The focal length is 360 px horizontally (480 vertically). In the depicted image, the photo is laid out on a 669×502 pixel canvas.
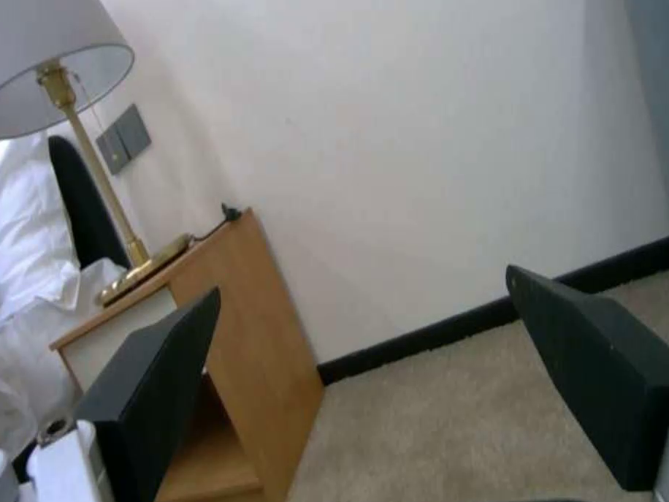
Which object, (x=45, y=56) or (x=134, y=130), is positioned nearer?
(x=45, y=56)

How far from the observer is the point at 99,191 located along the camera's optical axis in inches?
42.59

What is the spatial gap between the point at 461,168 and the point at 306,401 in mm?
552

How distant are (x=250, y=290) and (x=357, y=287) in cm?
25.9

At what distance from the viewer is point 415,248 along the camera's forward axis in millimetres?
829

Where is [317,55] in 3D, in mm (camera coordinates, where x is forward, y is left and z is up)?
(776, 37, 317)

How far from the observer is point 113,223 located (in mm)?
1098

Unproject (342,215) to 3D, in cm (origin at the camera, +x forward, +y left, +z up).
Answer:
(85.9, -1.9, 6.3)

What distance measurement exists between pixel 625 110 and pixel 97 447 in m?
0.837

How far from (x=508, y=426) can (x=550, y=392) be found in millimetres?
88

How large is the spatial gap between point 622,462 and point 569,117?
0.737m

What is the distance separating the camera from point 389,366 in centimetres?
92.1

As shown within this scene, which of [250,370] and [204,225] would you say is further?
[204,225]

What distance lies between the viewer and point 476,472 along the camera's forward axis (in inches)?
22.87

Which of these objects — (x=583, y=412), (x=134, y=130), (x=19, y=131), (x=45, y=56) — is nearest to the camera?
(x=583, y=412)

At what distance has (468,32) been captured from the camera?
679 millimetres

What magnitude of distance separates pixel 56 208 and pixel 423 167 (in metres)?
0.984

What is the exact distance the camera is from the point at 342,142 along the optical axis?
2.664ft

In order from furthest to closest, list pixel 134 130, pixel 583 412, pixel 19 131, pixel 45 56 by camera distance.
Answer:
pixel 134 130
pixel 19 131
pixel 45 56
pixel 583 412

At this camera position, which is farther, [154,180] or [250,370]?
[154,180]

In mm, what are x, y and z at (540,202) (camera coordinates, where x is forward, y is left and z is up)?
(726, -418, 73)

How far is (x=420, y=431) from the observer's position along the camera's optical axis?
70.8cm

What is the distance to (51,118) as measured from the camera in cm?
80.3
